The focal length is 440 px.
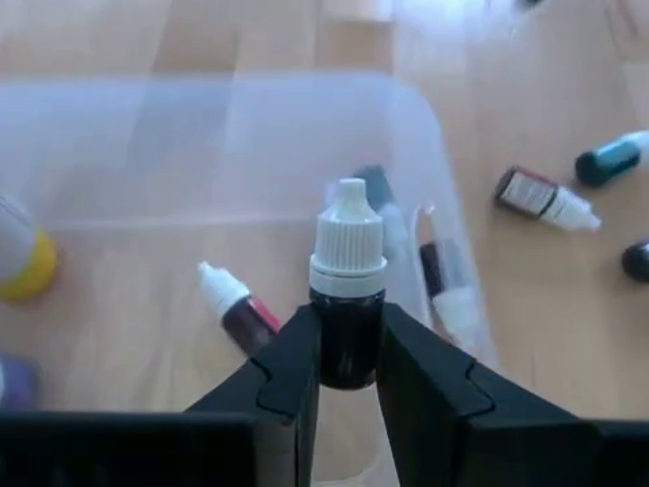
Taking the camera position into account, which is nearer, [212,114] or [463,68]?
[212,114]

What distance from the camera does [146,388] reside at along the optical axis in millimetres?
173

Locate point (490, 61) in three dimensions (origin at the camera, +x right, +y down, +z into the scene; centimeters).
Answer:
(10.0, -11.0, 27.1)

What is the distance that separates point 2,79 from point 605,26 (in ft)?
1.21

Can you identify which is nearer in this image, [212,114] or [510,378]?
[510,378]

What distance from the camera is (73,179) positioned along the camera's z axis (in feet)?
0.69

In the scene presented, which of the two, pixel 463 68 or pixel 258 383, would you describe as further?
pixel 463 68

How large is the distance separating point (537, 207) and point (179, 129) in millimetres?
185

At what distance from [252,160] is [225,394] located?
177 mm

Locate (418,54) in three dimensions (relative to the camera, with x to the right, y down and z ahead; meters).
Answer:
(0.056, -0.114, 0.268)

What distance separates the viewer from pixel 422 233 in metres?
0.22

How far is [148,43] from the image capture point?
9.95 inches

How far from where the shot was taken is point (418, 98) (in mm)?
254

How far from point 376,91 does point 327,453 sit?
19.0 cm

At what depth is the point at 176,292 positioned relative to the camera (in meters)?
0.19

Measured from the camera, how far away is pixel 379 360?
0.09m

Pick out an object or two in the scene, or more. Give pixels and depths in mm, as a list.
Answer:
- cap (346, 250): 94 mm
- small dark dropper bottle (346, 325): 94 mm
- tiny bottle (241, 310): 172 mm

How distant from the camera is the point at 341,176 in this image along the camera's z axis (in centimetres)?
22.6
